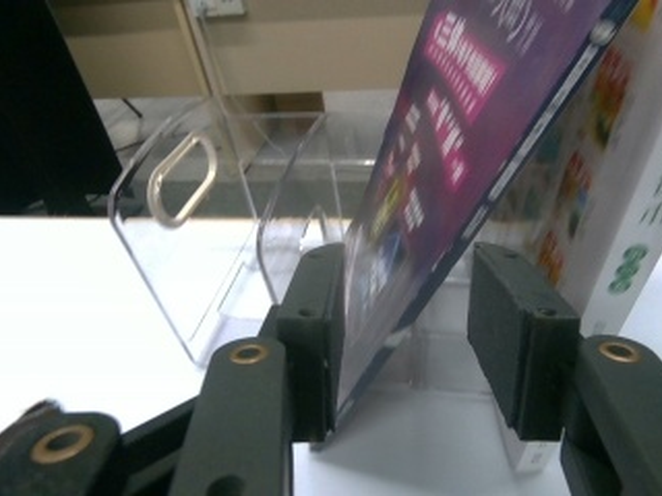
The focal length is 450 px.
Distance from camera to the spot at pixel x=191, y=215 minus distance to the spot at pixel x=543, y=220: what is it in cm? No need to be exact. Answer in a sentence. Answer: In this image, the spot at pixel x=191, y=215 is behind the spot at pixel x=543, y=220 by roughly 13 cm.
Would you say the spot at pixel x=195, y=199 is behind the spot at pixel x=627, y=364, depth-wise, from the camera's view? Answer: yes
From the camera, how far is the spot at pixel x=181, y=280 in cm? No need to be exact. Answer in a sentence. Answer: The z-distance from the camera to the spot at pixel x=181, y=280 is 30 cm.
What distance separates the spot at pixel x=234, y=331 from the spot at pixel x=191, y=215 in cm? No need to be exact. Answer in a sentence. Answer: Going straight from the spot at pixel x=234, y=331 to the spot at pixel x=191, y=215 covers 9 cm.
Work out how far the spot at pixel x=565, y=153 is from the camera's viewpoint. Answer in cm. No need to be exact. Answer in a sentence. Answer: The range from the camera to the spot at pixel x=565, y=153 is 16 cm.
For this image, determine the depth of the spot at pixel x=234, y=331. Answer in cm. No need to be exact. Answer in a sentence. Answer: Looking through the camera, the spot at pixel x=234, y=331 is about 35 cm away.
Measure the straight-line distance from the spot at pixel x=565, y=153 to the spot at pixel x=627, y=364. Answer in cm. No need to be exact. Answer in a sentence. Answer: The spot at pixel x=627, y=364 lies at a distance from the spot at pixel x=565, y=153 of about 13 cm.
